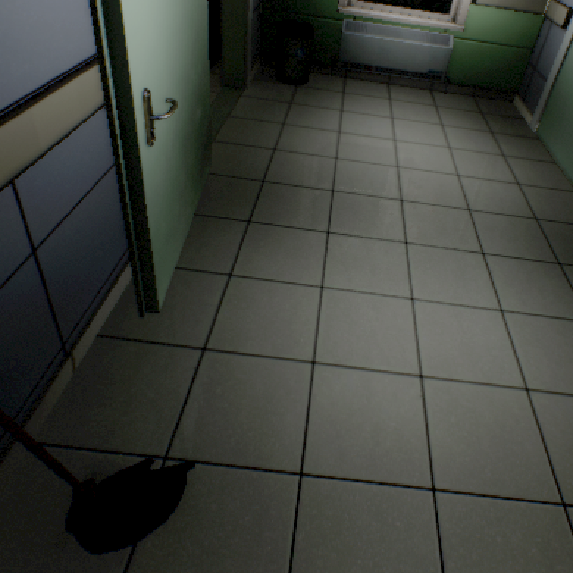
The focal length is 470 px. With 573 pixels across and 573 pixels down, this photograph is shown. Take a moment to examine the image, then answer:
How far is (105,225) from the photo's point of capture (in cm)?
218

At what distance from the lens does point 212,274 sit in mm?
2612

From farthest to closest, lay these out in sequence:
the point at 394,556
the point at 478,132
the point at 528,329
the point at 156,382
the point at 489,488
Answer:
the point at 478,132 > the point at 528,329 > the point at 156,382 > the point at 489,488 > the point at 394,556

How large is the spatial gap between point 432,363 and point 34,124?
1872 millimetres

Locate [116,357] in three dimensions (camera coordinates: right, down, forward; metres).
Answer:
(-0.72, 0.29, 2.20)

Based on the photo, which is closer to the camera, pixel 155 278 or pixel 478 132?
pixel 155 278

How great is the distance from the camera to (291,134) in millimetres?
3905

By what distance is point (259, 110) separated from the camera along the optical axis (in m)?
4.21

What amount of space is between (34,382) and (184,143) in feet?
4.19

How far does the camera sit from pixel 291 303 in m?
2.49

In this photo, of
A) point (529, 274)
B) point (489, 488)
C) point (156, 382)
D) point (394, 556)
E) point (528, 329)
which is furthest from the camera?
point (529, 274)

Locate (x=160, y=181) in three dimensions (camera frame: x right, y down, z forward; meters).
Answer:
(-0.54, -0.47, 2.09)

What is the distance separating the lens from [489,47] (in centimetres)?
461

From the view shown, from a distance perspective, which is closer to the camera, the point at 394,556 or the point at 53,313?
the point at 394,556

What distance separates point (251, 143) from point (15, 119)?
251cm

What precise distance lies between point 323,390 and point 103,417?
2.87 feet

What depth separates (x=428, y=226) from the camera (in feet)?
10.0

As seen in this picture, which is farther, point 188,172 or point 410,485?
point 188,172

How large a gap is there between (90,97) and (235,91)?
296 cm

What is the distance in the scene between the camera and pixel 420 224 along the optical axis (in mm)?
3077

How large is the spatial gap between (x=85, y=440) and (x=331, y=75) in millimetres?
4463

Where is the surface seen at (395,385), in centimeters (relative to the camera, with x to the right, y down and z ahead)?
(50, 43, 216)

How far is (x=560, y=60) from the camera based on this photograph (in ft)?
12.8
